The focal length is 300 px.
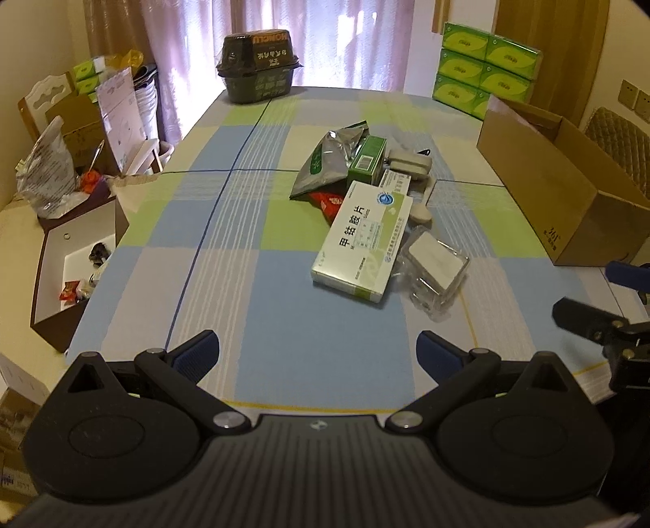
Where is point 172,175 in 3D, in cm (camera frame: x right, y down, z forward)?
(-23.9, -13.7, 44.1)

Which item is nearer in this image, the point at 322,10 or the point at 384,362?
the point at 384,362

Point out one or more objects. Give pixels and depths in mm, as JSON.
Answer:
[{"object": "open cardboard box", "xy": [569, 195], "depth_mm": 289}, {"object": "green carton", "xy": [366, 161], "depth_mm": 370}, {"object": "dark basket", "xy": [258, 65], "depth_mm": 568}, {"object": "silver foil pouch", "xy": [329, 161], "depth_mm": 394}, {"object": "open brown box", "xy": [77, 268], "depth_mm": 623}, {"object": "white-and-green medicine box", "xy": [364, 240], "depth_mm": 296}]

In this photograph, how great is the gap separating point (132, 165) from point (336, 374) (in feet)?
4.15

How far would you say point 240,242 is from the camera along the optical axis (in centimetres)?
34.1

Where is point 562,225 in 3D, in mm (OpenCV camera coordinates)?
(330, -46, 309)

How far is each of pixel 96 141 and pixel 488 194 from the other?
1.24 meters

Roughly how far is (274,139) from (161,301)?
364 millimetres

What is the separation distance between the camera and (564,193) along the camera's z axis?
301 mm

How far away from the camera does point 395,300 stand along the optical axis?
29.3cm

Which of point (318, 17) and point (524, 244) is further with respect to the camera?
point (318, 17)

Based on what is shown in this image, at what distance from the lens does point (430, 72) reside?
1.11 m

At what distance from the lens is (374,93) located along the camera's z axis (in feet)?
2.41

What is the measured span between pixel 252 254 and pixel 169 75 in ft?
5.27

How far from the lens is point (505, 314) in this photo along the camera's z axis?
0.919 ft

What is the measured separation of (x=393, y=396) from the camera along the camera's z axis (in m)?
0.23

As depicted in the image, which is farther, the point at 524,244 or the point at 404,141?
the point at 404,141

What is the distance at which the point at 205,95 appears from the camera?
4.708ft
